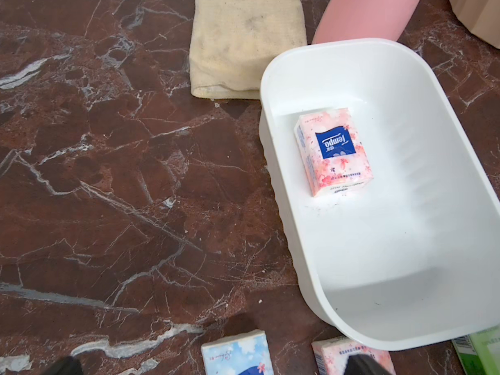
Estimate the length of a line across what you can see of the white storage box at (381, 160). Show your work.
True size ≈ 24.5 cm
Opposite edges: (348, 41), (432, 343)
Size in pixels = √((432 - 348)² + (343 - 41)²) = 313 px
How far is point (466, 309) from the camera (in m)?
0.21
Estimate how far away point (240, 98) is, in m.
0.31
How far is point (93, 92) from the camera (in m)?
0.31
